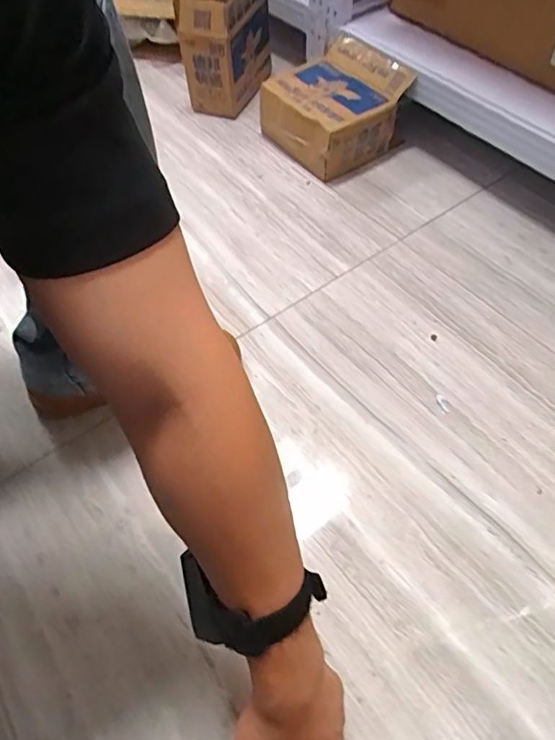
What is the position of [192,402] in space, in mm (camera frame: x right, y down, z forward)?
(-44, 17, 279)

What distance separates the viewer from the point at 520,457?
623mm

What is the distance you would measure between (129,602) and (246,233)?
1.829ft

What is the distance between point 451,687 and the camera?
19.37 inches

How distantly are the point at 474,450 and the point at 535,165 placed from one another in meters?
0.457

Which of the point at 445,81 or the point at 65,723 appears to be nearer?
the point at 65,723

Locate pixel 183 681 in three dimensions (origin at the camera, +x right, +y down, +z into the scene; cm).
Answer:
(-8.8, 29.2, 50.1)

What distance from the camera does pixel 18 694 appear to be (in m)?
0.499

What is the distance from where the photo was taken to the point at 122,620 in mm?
531

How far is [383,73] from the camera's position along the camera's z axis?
92.0 centimetres

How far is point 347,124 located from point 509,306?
387 mm

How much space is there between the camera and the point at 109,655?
1.683 feet

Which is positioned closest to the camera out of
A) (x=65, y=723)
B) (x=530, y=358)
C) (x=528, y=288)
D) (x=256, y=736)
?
(x=256, y=736)

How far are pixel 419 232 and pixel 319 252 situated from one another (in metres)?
0.162

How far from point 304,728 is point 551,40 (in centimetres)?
93.0

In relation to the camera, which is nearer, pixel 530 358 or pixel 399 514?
pixel 399 514

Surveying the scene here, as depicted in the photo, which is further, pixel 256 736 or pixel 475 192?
pixel 475 192

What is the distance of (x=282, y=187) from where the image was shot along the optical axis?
909 millimetres

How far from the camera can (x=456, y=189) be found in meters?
0.905

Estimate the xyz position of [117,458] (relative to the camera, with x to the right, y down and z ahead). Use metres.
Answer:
(-0.189, 0.105, 0.633)

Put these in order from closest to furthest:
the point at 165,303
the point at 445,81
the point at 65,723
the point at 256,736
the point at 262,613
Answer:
the point at 165,303 → the point at 262,613 → the point at 256,736 → the point at 65,723 → the point at 445,81

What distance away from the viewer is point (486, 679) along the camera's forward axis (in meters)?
0.495

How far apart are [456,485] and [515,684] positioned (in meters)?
0.196
